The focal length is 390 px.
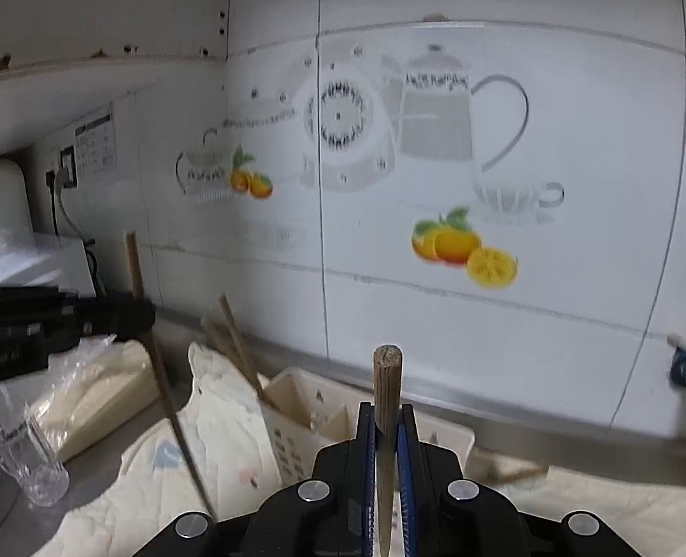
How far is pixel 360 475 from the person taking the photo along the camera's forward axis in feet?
0.265

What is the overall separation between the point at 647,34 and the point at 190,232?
564mm

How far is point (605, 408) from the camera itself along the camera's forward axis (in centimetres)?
31.0

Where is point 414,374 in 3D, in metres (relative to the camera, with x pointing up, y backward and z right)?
(-0.104, -0.411, 0.077)

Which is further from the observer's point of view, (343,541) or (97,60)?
(97,60)

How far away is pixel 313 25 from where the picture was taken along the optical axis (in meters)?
0.331

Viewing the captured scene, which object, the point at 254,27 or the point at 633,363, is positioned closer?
the point at 633,363

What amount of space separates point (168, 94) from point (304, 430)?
0.456m

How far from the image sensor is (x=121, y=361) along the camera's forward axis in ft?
1.822

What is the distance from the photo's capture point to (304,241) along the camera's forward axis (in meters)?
0.423

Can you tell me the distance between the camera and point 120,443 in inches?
18.74

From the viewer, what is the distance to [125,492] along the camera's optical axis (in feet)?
1.246

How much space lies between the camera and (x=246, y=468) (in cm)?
42.9

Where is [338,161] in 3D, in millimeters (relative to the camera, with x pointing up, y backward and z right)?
(114, -371, -6)

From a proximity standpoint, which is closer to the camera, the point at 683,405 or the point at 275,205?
the point at 683,405

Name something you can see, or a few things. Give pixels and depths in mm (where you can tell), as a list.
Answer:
- clear glass [31,457]
- tiled wall [572,330]: 308 mm
- plastic bag [88,393]: 487 mm
- cream slotted holder [299,412]

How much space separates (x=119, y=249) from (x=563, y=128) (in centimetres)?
69.8

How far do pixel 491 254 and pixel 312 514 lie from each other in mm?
302
